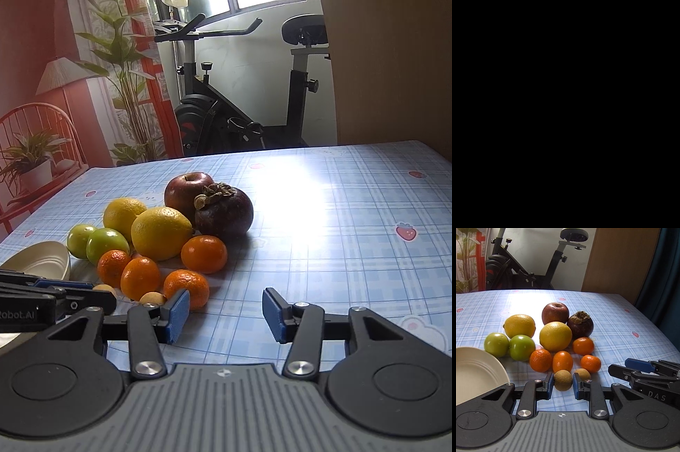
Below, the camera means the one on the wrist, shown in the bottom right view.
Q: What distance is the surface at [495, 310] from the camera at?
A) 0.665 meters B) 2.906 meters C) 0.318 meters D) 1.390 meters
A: C
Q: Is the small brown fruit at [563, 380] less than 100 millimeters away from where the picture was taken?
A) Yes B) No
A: B
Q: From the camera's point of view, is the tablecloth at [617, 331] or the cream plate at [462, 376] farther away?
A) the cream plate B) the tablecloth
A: B
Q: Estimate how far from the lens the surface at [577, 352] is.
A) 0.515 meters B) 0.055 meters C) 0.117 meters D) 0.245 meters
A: D
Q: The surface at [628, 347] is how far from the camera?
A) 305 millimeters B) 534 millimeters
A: A
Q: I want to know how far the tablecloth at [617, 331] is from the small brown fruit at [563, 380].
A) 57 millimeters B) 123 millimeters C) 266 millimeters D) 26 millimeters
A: C
